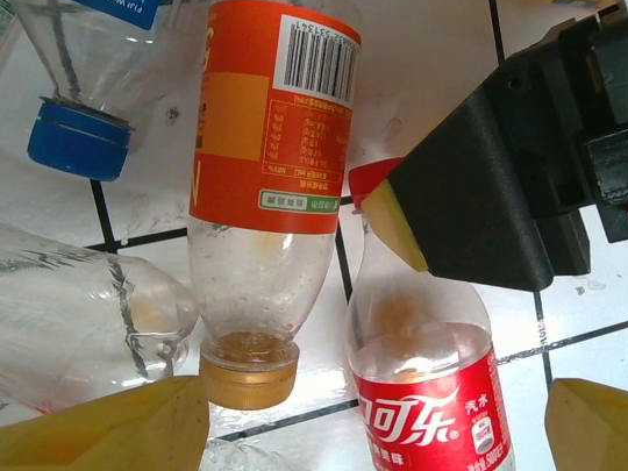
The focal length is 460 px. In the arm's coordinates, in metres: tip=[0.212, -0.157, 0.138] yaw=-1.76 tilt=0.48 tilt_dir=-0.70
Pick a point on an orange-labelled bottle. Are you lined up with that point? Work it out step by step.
Orange-labelled bottle: at (273, 126)
Spot straight below the gripper: (317, 308)
Gap right in the picture ≈ -0.018 m
Gap up in the picture ≈ 0.066 m
Picture right, in the arm's axes = (cos(yaw), sin(yaw)) = (cos(-1.76), sin(-1.76)) = (-0.188, -0.982)
Picture up, in the arm's axes = (-sin(yaw), cos(yaw)) = (0.982, -0.188)
Move = gap right × picture right + gap up × picture up = -0.018 × (-0.188, -0.982) + 0.066 × (0.982, -0.188) = (0.068, 0.005) m
Goal = tip + move = (0.212, -0.157) + (0.068, 0.005) = (0.280, -0.152) m
Length of the move = √(0.068² + 0.005²) = 0.068 m
Lined up (within 0.02 m)? 0.068 ≥ 0.02, so no
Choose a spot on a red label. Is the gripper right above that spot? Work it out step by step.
Red label: at (436, 427)
Spot straight below the gripper: (317, 308)
Gap right in the picture ≈ 0.042 m
Gap up in the picture ≈ -0.044 m
Picture right, in the arm's axes = (cos(yaw), sin(yaw)) = (cos(-1.76), sin(-1.76)) = (-0.188, -0.982)
Picture up, in the arm's axes = (-sin(yaw), cos(yaw)) = (0.982, -0.188)
Move = gap right × picture right + gap up × picture up = 0.042 × (-0.188, -0.982) + (-0.044) × (0.982, -0.188) = (-0.051, -0.033) m
Goal = tip + move = (0.212, -0.157) + (-0.051, -0.033) = (0.161, -0.190) m
Length of the move = √((-0.051)² + (-0.033)²) = 0.061 m
Lined up (within 0.02 m)? 0.061 ≥ 0.02, so no
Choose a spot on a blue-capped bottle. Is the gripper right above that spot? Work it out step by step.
Blue-capped bottle: at (81, 137)
Spot straight below the gripper: (317, 308)
Gap right in the picture ≈ -0.082 m
Gap up in the picture ≈ 0.064 m
Picture right, in the arm's axes = (cos(yaw), sin(yaw)) = (cos(-1.76), sin(-1.76)) = (-0.188, -0.982)
Picture up, in the arm's axes = (-sin(yaw), cos(yaw)) = (0.982, -0.188)
Move = gap right × picture right + gap up × picture up = -0.082 × (-0.188, -0.982) + 0.064 × (0.982, -0.188) = (0.078, 0.068) m
Goal = tip + move = (0.212, -0.157) + (0.078, 0.068) = (0.290, -0.089) m
Length of the move = √(0.078² + 0.068²) = 0.103 m
Lined up (within 0.02 m)? 0.103 ≥ 0.02, so no
